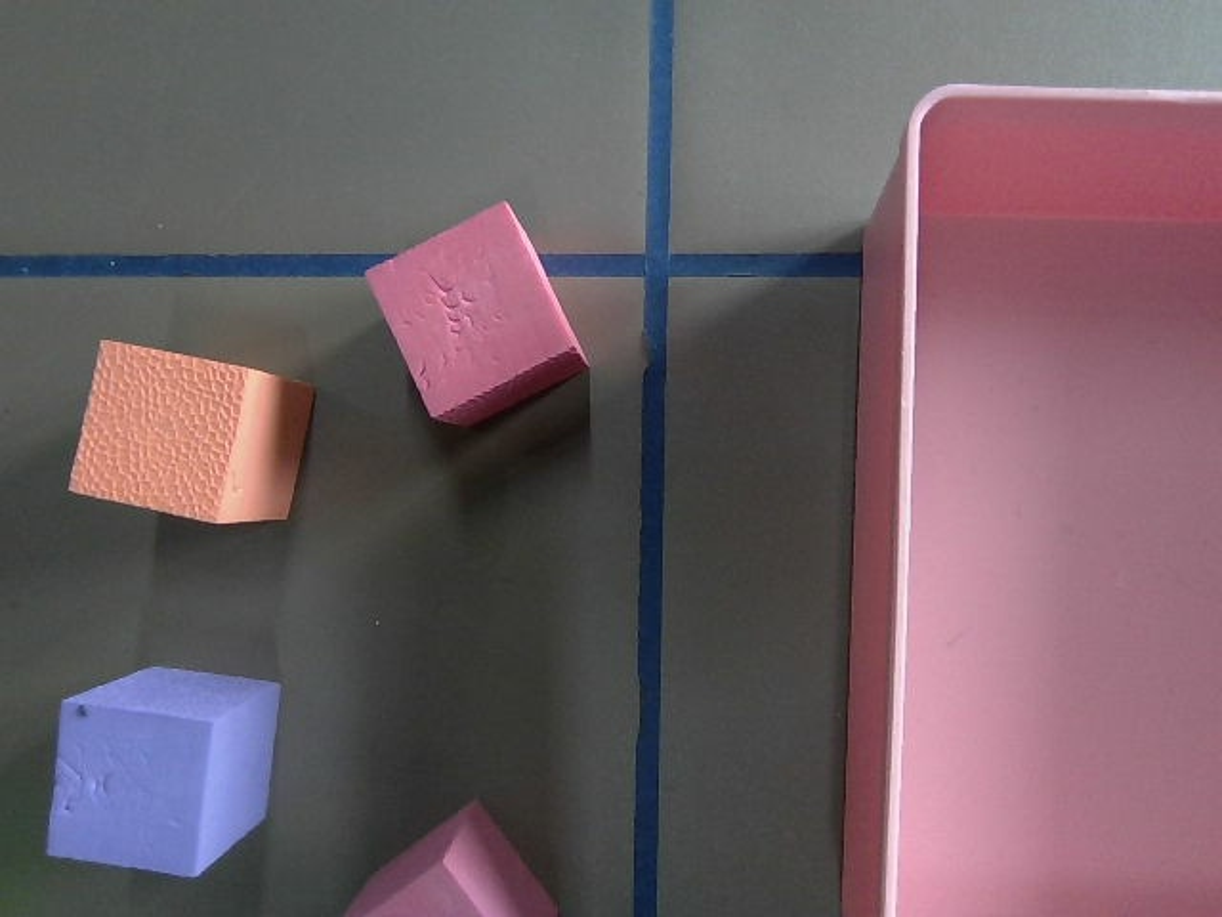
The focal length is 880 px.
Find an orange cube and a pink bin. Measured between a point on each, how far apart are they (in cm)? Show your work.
Orange cube: at (193, 438), depth ≈ 33.1 cm
Pink bin: at (1037, 679), depth ≈ 36.5 cm
Offset in the image plane ≈ 34.7 cm
Depth offset = 36.5 - 33.1 = 3.4 cm
Straight-line distance = √(offset in the image plane² + depth offset²) = √(34.7² + 3.4²) = 34.9 cm
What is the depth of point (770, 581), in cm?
37.5
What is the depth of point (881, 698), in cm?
29.4
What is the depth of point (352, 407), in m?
0.389
